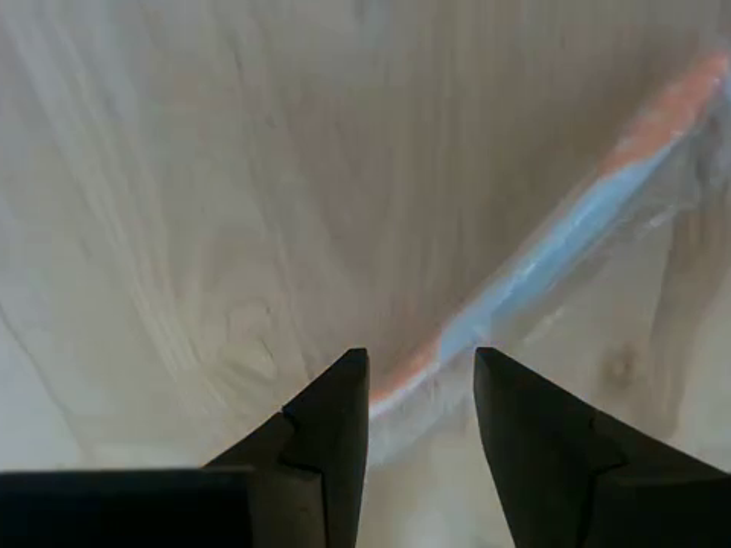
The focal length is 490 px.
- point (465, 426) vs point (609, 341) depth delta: 2.9 cm
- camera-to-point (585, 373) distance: 14.1 cm
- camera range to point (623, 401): 14.6 cm
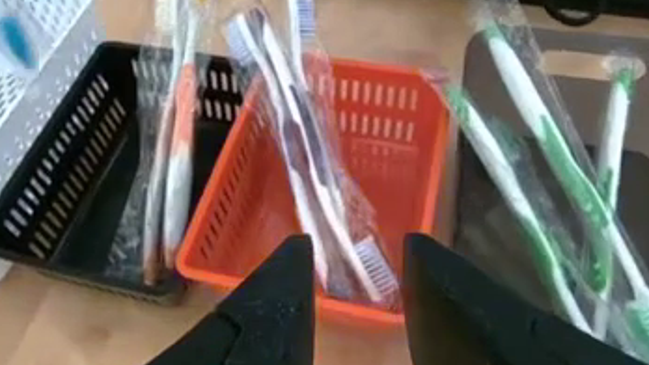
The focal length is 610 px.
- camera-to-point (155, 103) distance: 34.7 cm
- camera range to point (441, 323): 8.5 cm
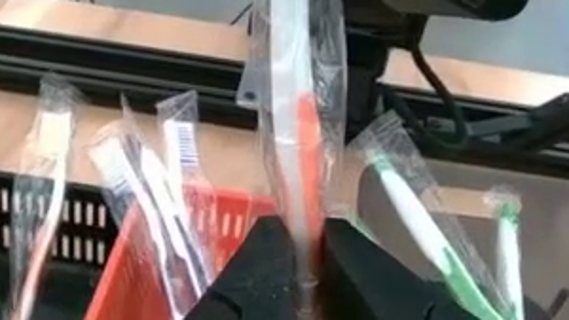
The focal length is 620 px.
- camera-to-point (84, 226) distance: 33.3 cm
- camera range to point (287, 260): 8.8 cm
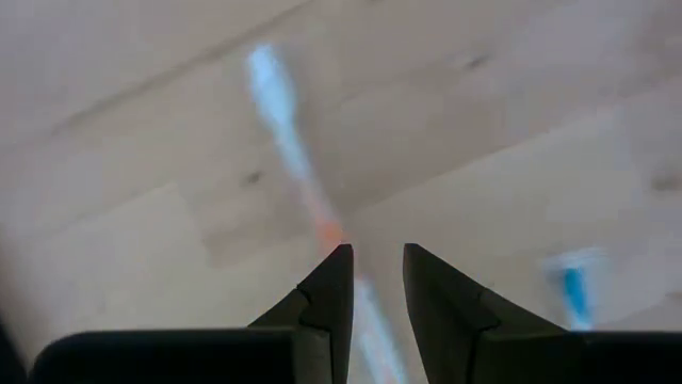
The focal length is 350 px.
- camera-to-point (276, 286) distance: 16.4 cm
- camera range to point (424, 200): 15.4 cm
